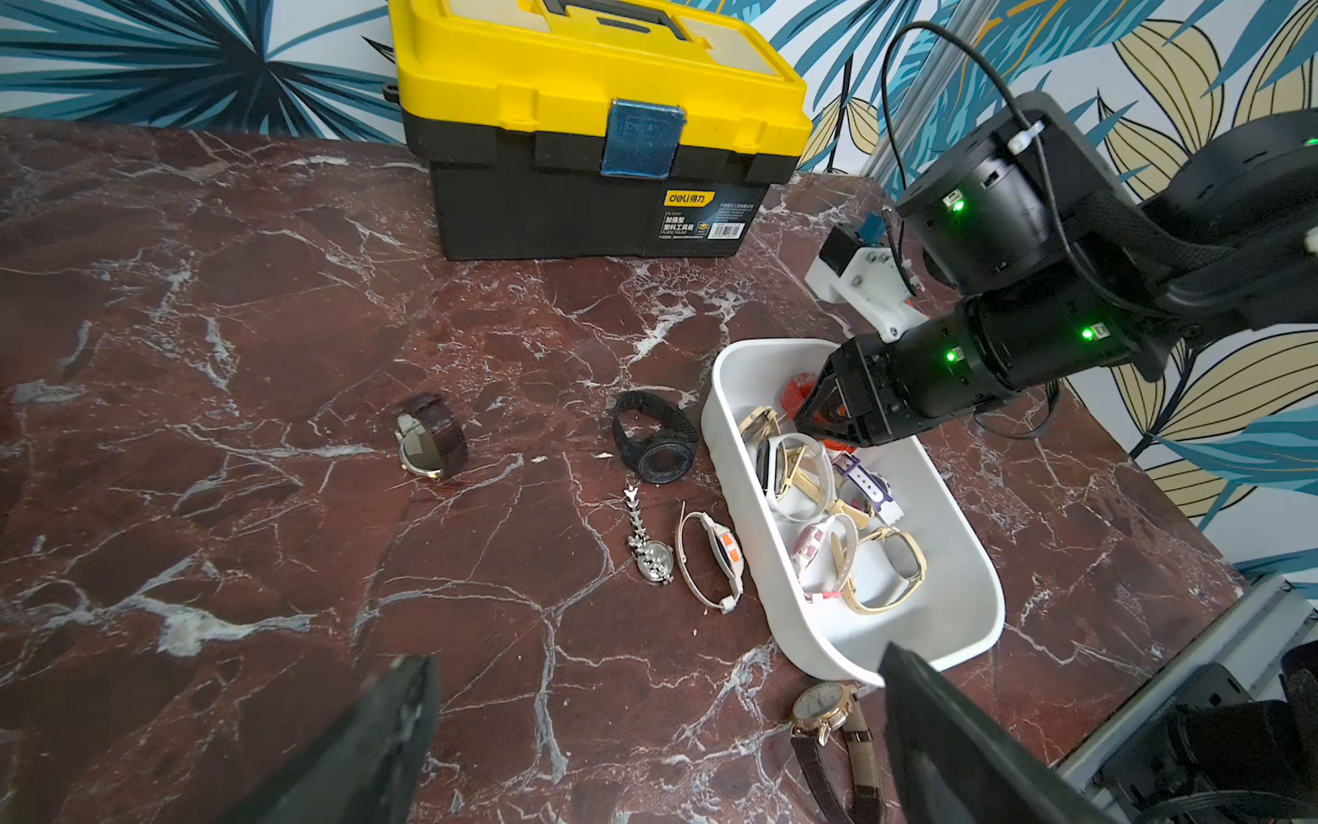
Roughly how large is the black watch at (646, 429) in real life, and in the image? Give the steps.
Actual span ≈ 8.4 cm
Edges: (620, 396), (683, 475)
Span in pixels = sqrt((683 - 620)^2 + (475 - 396)^2) = 101 px
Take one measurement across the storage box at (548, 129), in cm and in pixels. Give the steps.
Actual span ≈ 34.6 cm
Edges: (404, 129), (810, 129)
Span in pixels = 810 - 404 = 406 px
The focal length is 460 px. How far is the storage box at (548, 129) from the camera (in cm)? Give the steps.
Distance = focal length * actual span / span in pixels = 460 * 34.6 / 406 = 39.2 cm
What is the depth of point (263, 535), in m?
0.272
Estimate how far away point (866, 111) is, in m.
0.766
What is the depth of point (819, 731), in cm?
26.7
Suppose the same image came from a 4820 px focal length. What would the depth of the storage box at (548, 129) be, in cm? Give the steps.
Distance = focal length * actual span / span in pixels = 4820 * 34.6 / 406 = 410.8 cm
